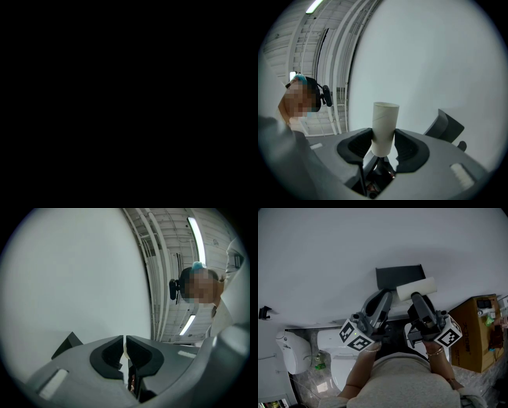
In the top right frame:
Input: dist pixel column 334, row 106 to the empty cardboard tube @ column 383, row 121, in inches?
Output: Approximately 66.9 inches
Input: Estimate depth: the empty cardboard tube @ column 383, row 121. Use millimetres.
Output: Approximately 94 millimetres
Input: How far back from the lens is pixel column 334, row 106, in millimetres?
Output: Approximately 1249 millimetres
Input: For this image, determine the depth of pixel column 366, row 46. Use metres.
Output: Approximately 0.544 metres
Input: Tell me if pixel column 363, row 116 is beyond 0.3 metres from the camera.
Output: Yes
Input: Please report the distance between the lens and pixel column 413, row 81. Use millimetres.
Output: Approximately 189 millimetres
